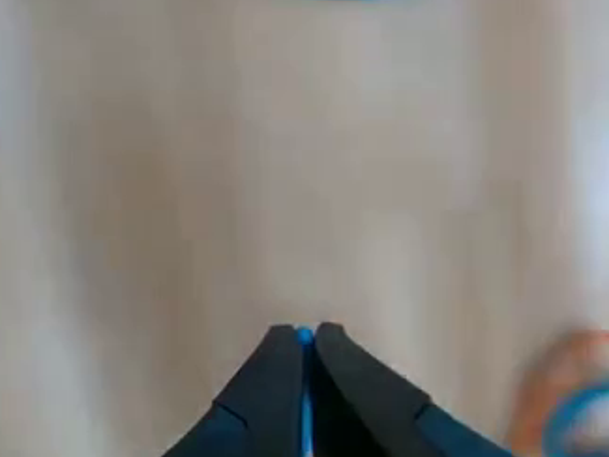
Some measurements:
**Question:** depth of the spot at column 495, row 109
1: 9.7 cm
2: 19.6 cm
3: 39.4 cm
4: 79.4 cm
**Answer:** 2: 19.6 cm

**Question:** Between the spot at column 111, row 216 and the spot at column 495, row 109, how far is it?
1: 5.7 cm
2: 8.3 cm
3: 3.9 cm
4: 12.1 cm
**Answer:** 4: 12.1 cm

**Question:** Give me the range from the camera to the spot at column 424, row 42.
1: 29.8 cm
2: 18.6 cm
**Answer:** 2: 18.6 cm

